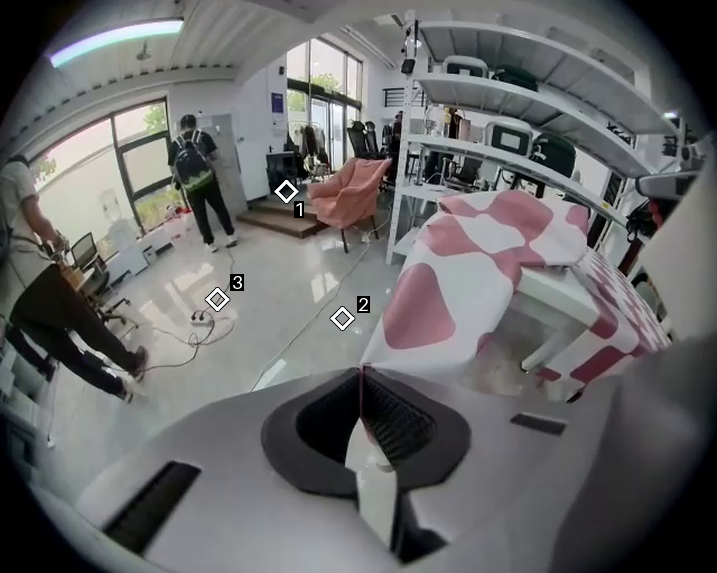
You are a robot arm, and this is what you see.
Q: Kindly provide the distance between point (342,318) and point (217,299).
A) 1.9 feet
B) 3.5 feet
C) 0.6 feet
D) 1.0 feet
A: B) 3.5 feet
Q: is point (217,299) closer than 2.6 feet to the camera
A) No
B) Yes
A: A) No
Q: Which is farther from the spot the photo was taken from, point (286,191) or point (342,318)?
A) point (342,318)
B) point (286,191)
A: B) point (286,191)
